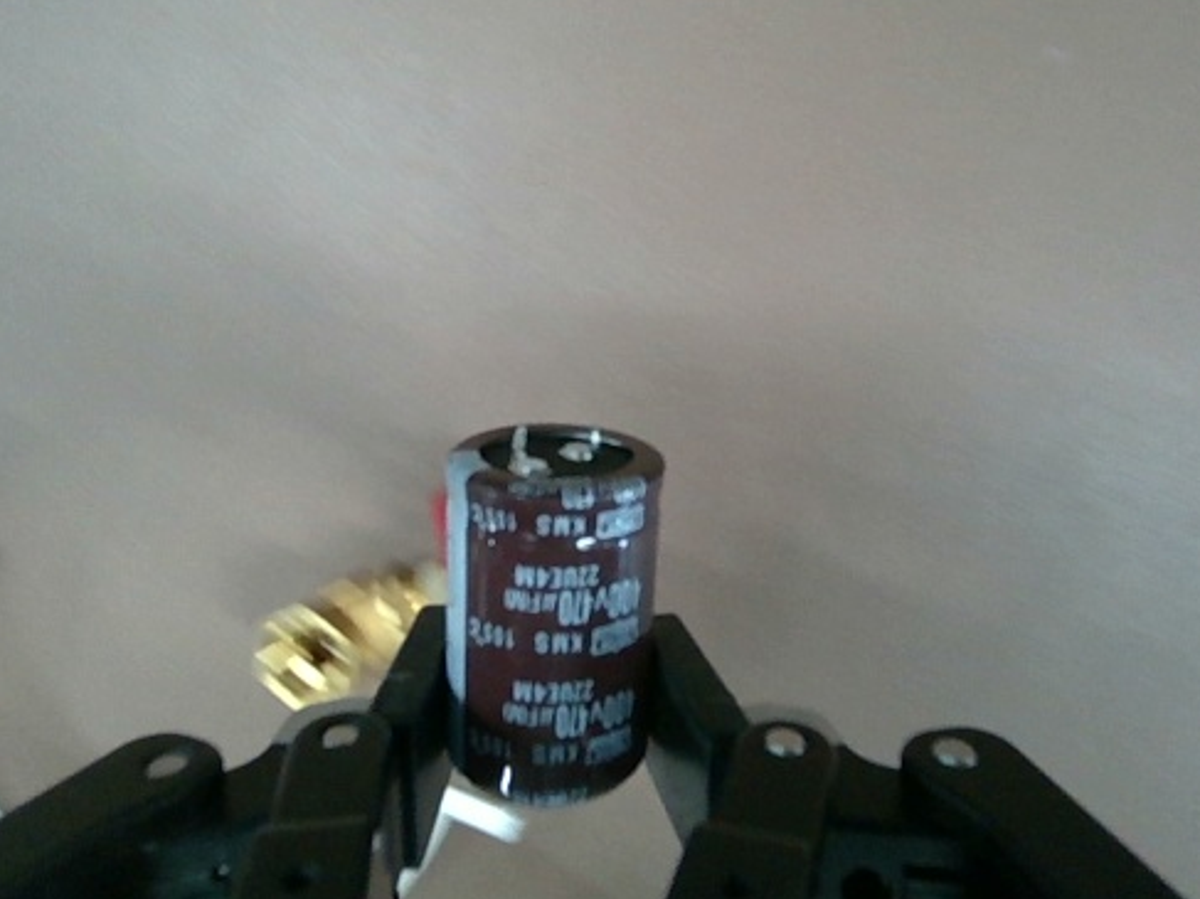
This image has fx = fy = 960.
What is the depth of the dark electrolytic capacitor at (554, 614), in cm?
13.1
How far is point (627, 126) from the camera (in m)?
0.258
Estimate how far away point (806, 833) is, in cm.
10.2
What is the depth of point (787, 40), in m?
0.256
